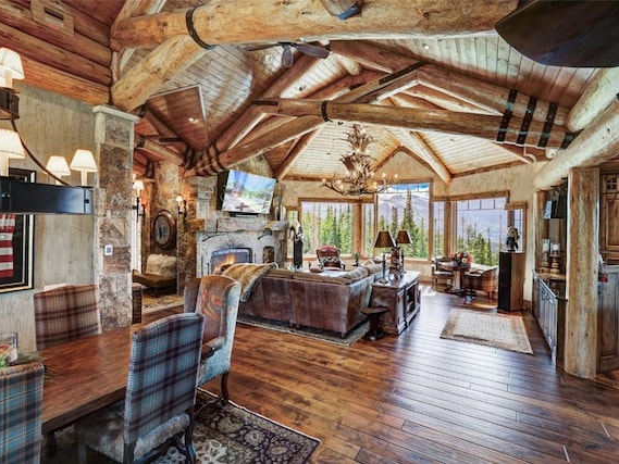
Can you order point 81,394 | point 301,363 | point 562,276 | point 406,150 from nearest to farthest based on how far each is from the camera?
1. point 81,394
2. point 301,363
3. point 562,276
4. point 406,150

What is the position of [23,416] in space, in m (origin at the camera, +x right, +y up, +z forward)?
(-1.06, -0.69, 1.18)

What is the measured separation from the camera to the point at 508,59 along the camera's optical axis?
112 inches

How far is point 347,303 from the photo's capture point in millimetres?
4266

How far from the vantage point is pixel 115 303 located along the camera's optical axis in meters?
3.65

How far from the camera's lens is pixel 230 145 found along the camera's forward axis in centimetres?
639

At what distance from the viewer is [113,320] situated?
3627 millimetres

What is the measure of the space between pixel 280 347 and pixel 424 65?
4.09 metres

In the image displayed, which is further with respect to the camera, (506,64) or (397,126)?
(397,126)

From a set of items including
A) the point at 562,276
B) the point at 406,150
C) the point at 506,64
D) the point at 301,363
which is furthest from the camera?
the point at 406,150

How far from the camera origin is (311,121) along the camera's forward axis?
17.2 feet

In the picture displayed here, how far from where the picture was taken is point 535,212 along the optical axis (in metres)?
5.78

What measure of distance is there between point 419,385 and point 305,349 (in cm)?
152

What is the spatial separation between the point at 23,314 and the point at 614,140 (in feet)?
18.6

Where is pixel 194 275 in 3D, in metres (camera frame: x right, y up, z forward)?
(-2.59, -0.99, 6.98)

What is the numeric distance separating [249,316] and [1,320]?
3.07 meters

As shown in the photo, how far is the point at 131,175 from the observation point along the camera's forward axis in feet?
12.5

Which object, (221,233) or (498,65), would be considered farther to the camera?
(221,233)

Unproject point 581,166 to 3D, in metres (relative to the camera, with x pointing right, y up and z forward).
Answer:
(2.99, 0.71, 3.16)

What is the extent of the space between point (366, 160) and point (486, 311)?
3.77m

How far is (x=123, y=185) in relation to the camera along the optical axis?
3.70 meters

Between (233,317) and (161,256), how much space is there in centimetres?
585
